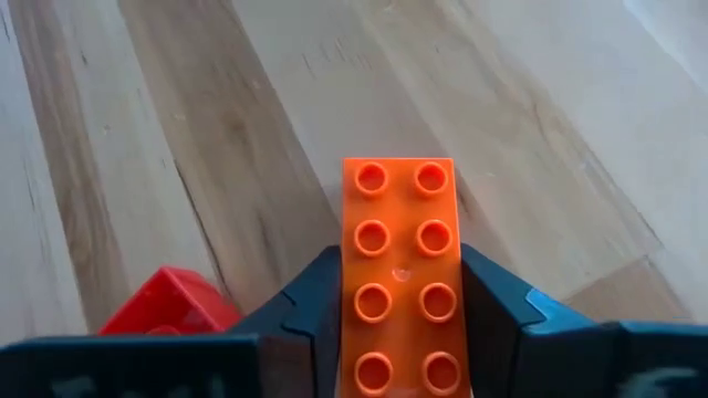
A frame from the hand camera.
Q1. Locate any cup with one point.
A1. I can't find the cup in this picture.

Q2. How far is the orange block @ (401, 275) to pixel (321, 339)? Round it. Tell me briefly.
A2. Approximately 3 centimeters.

